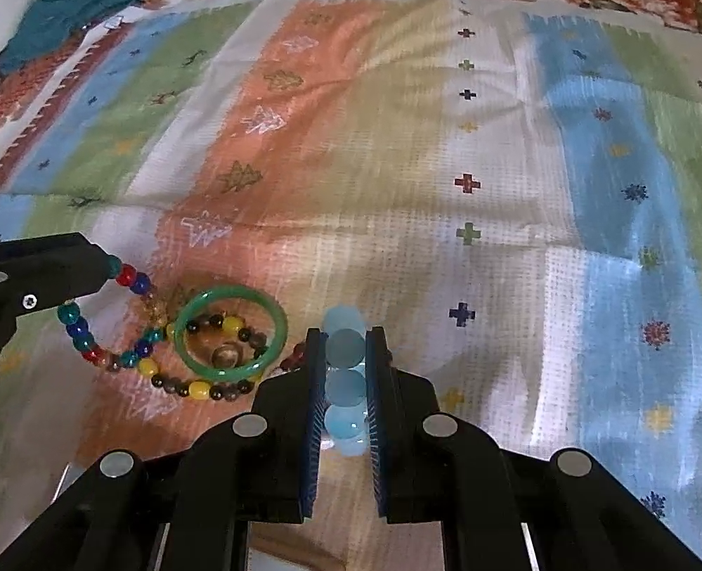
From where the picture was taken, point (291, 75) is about 41.1 cm away.
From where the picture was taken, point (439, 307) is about 27.1 cm away.
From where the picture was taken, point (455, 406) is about 23.7 cm away.
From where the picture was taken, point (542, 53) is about 39.9 cm away.
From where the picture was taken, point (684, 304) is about 24.2 cm away.
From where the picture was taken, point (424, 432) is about 8.0 cm away.
